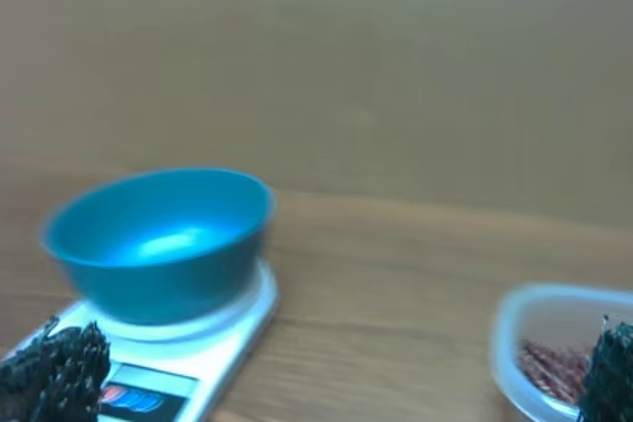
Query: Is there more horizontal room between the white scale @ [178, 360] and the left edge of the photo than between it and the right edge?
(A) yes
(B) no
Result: B
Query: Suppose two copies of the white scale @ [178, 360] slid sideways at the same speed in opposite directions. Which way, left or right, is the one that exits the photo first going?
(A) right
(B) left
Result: B
